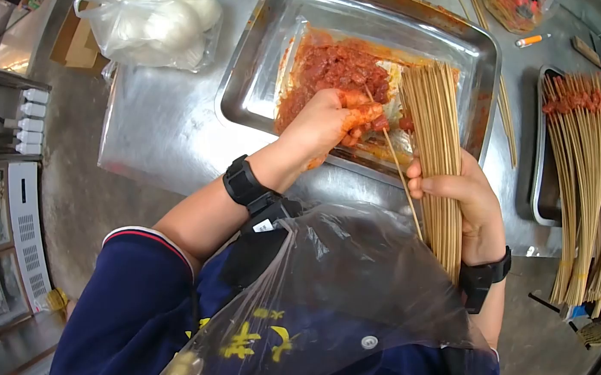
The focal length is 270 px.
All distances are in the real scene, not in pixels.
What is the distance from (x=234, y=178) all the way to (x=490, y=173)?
0.405 m

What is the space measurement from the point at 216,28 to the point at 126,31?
0.486ft

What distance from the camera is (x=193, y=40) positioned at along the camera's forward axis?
316 millimetres

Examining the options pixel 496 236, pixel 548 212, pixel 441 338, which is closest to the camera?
pixel 441 338

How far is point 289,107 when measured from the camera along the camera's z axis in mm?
360

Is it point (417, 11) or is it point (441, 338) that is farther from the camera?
point (417, 11)

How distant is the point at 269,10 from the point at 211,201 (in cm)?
30.1

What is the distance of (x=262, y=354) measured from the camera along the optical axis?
13.9 cm

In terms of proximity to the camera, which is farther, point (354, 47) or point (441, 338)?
point (354, 47)

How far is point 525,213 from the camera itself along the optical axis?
351 millimetres

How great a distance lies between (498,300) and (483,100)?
0.291 meters

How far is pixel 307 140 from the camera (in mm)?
252

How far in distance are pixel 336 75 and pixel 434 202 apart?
0.209 m

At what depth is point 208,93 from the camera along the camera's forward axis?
1.305 feet

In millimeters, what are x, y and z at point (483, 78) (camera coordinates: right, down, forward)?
(290, -166, 318)

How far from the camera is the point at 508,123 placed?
1.122ft

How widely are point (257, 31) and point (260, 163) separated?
22.7 centimetres

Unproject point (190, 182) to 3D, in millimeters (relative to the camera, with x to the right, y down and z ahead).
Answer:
(-182, -5, 414)

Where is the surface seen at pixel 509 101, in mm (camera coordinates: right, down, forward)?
(363, -141, 335)

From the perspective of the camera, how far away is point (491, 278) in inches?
8.39

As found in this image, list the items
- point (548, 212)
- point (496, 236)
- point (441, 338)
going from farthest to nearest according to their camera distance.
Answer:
point (548, 212), point (496, 236), point (441, 338)

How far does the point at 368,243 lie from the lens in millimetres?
231

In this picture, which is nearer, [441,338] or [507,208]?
[441,338]
